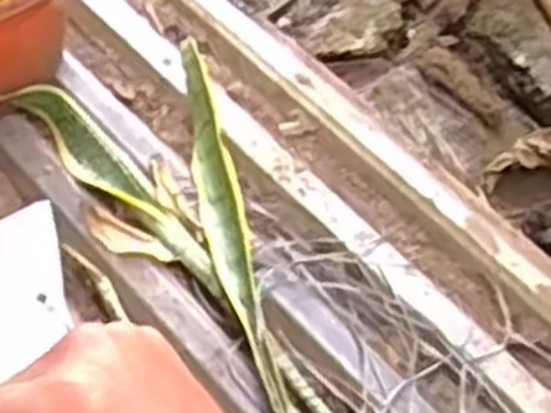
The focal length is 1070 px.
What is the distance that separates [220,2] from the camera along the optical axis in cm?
107.0

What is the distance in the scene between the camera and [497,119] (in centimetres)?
107.4

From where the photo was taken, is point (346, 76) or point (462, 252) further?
point (346, 76)

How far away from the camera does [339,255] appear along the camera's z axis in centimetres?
91.6

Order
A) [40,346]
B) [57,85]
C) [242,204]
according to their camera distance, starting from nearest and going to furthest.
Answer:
[40,346] < [242,204] < [57,85]

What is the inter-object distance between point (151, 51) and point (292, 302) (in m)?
0.30

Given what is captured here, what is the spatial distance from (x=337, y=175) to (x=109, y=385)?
2.200 ft

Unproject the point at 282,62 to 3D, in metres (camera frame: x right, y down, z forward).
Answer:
(0.006, -0.140, 1.032)

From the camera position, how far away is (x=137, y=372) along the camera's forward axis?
0.34 meters

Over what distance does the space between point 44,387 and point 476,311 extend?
2.067 ft

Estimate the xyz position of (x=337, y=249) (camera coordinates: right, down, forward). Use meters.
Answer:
(0.053, 0.037, 0.919)

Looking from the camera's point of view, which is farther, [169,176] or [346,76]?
[346,76]

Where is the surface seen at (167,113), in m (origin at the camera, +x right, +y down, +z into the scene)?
(-0.102, -0.088, 1.001)

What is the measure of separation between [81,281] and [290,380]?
7.61 inches

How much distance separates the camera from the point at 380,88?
1052 millimetres

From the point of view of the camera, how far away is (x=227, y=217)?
2.932 feet

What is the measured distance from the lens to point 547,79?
1.09 meters

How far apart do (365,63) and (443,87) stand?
8.2 cm

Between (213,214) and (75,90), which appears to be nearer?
(213,214)

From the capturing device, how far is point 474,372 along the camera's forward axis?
0.86 metres

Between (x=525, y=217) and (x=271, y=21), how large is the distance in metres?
0.32

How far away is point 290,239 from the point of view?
36.31 inches

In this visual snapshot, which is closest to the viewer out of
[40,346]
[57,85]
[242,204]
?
[40,346]
